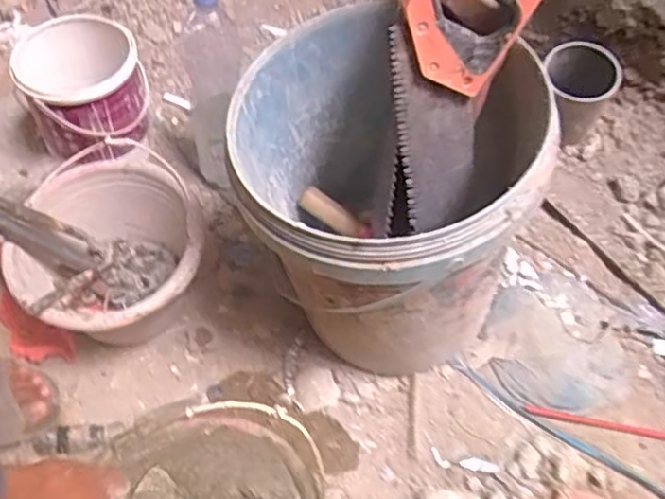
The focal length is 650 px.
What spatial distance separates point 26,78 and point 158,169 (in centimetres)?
27.2

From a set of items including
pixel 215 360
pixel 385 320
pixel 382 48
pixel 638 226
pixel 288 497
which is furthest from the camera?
pixel 638 226

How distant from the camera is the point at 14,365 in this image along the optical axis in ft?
2.633

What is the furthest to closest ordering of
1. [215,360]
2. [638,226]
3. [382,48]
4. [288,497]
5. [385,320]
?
[638,226] > [215,360] > [382,48] > [385,320] > [288,497]

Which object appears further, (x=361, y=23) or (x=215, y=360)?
(x=215, y=360)

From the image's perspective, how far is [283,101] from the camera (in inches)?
29.58

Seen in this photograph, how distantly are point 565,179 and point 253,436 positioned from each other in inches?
29.20

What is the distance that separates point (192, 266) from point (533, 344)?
47.4 centimetres

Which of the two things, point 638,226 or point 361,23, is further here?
point 638,226

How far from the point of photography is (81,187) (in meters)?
0.883

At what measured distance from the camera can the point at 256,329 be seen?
931mm

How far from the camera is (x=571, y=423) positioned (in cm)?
84.9

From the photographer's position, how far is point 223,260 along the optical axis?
994 millimetres

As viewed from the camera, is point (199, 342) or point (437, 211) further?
point (199, 342)

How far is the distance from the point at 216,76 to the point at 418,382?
0.517 m

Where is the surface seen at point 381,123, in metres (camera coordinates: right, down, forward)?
(0.060, -0.164, 0.849)

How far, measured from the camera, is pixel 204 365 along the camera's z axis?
0.879m

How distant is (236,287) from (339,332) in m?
0.256

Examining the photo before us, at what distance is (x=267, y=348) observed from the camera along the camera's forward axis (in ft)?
2.993

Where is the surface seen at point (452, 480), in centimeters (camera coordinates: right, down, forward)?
(14.4, 28.5, 81.3)

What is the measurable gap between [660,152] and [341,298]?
2.541 feet

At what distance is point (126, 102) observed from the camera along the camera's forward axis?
0.979 meters

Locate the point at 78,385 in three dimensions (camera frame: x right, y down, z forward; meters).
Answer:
(-0.342, 0.183, 0.838)
